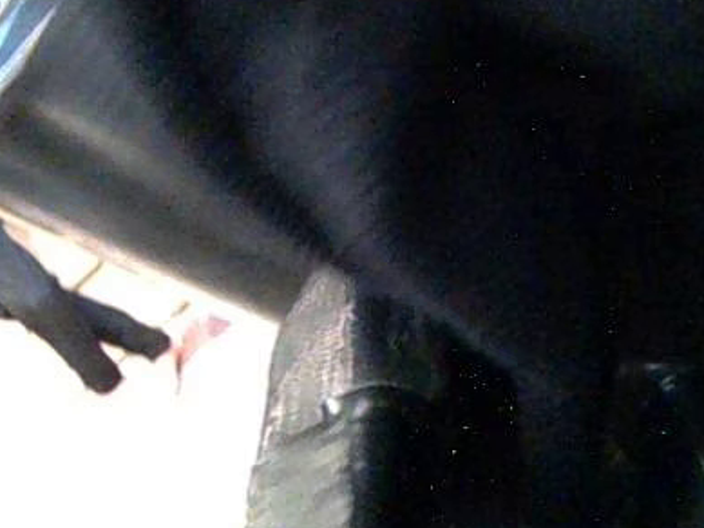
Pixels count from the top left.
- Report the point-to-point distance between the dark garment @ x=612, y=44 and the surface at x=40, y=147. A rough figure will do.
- About 27cm
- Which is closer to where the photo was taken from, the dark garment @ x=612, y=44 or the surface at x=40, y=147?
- The dark garment @ x=612, y=44
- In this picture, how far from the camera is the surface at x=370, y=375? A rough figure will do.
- About 5cm
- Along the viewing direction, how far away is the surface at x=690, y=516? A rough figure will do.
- About 6cm
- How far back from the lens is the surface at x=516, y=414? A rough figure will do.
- About 6cm
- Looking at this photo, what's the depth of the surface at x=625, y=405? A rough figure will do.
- About 6cm
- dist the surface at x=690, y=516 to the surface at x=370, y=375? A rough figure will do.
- About 3cm
